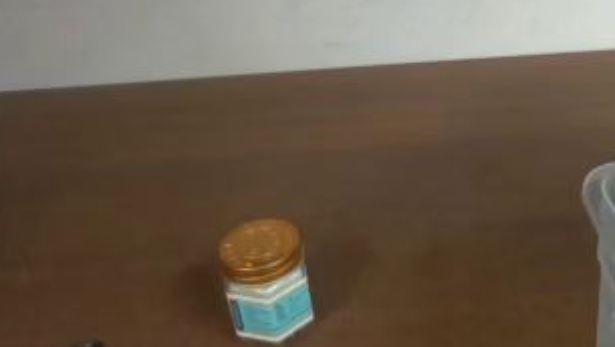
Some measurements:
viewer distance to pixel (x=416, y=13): 23.3 in.
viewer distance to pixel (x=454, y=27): 23.4 in.
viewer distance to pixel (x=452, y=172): 17.6 in.
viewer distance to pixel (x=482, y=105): 20.6 in.
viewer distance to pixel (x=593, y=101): 19.9 in.
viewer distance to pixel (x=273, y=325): 12.9 in.
